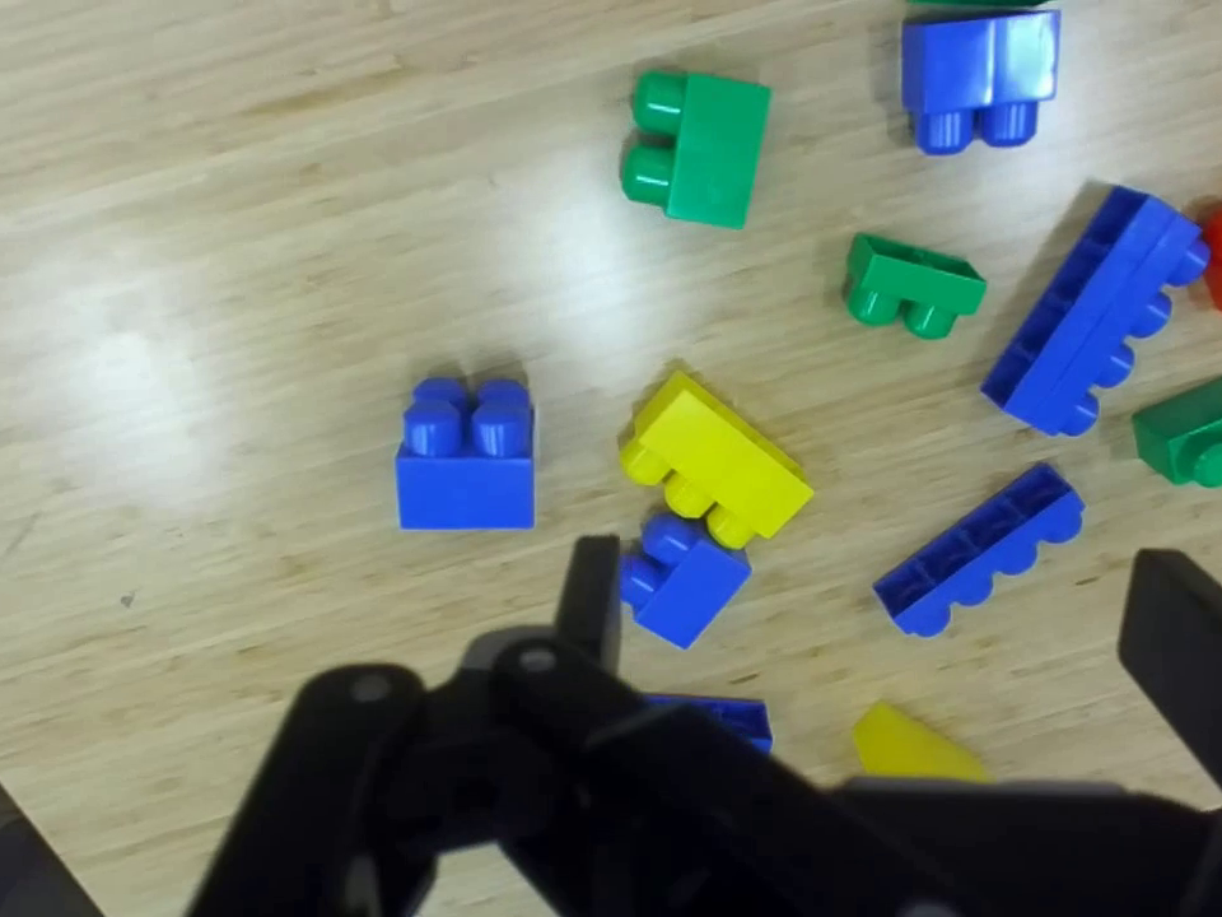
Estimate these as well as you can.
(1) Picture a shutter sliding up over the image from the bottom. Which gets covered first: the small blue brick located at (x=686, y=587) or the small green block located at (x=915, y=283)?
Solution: The small blue brick.
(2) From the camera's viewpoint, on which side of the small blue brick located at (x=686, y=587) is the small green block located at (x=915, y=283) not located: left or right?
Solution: Left.
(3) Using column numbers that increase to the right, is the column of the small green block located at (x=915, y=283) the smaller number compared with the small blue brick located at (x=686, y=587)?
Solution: No.
